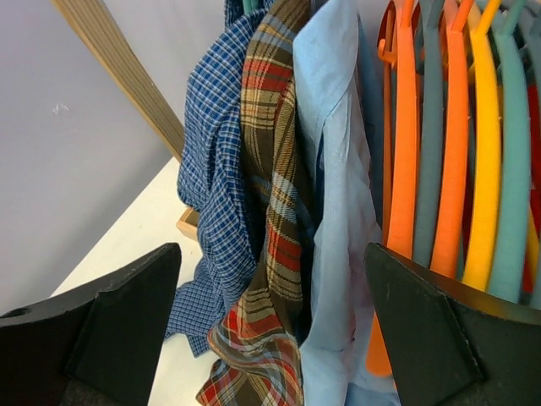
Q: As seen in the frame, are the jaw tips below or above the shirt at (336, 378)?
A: above
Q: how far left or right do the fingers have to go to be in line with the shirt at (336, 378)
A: right: 4.6 centimeters
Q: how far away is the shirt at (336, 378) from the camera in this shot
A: 23.0 centimeters
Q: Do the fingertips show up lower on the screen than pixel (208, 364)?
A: no
